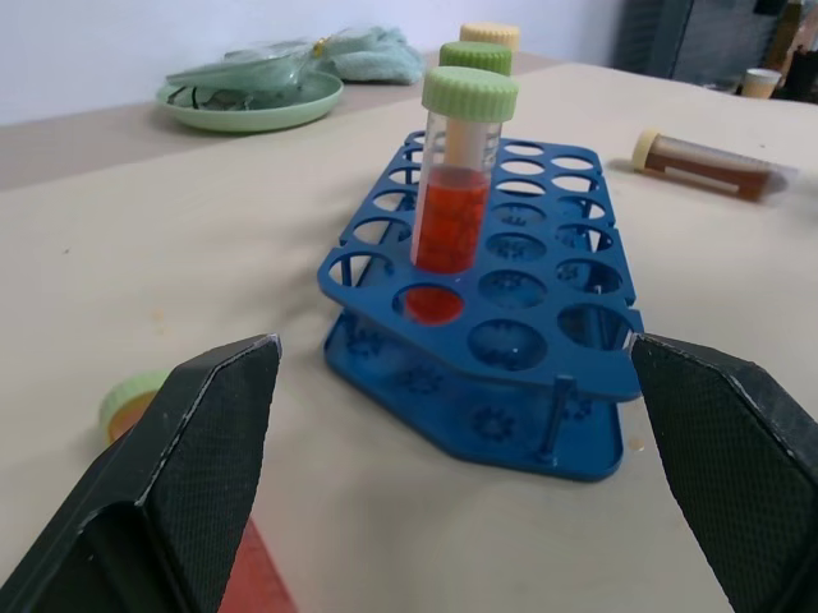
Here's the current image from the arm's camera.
Question: If the goal is to get the brown tube farther from the photo's vertical midline, should I tap its right or left side?
Answer: left

Question: If the camera pans left, does the brown tube leave the frame earlier or later than whatever is at the centre right now?
Answer: earlier

